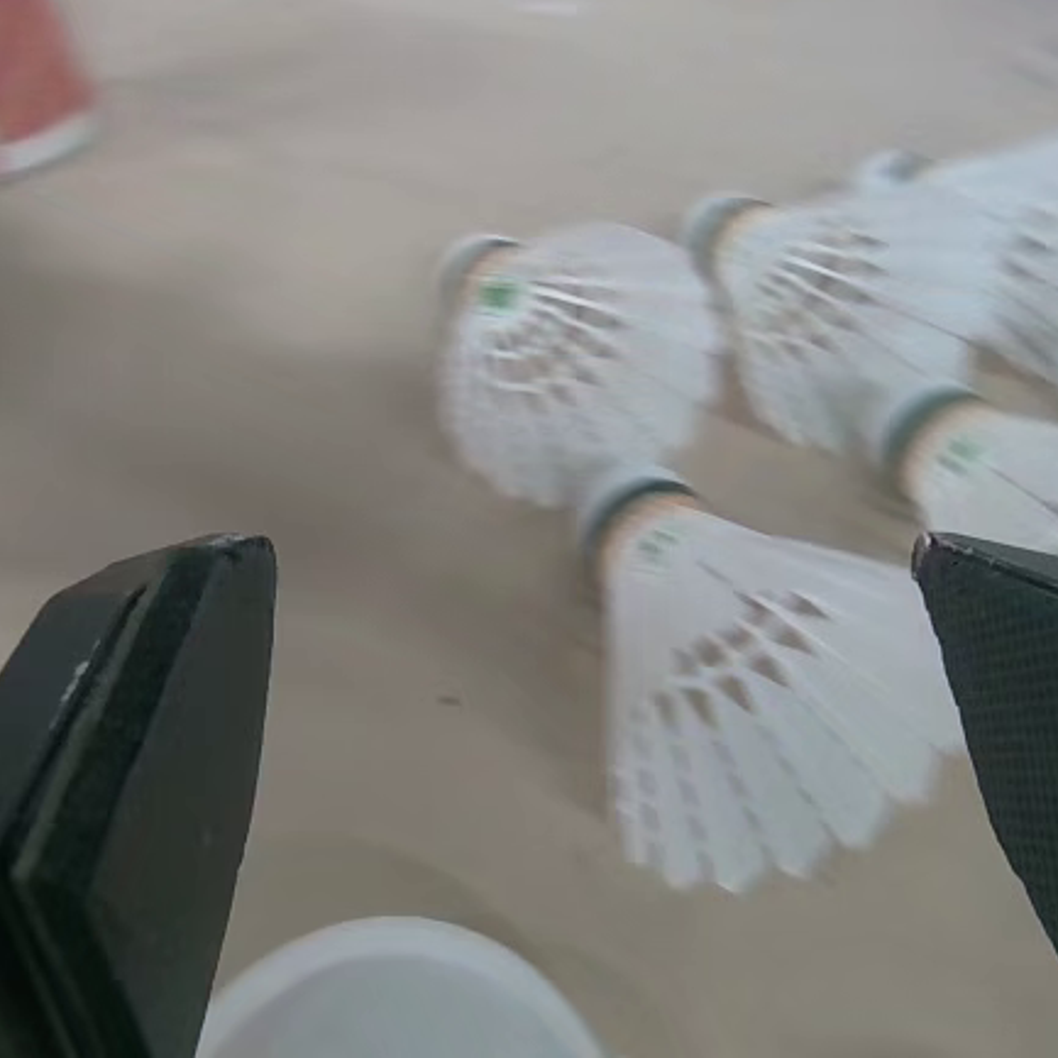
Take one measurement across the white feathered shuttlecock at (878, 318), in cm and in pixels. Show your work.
Actual size ≈ 6.1 cm
Edge pixels: (731, 327), (988, 313)
Size in pixels = √((988 - 731)² + (327 - 313)²) = 257 px
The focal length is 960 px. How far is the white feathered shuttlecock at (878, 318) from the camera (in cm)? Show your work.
Depth = focal length · actual size / size in pixels = 960 · 6.1 / 257 = 22.8 cm
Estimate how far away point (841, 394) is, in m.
0.23
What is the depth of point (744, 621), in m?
0.16
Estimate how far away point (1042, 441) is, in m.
0.19
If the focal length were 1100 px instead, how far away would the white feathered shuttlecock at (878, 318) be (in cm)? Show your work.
Depth = focal length · actual size / size in pixels = 1100 · 6.1 / 257 = 26.1 cm
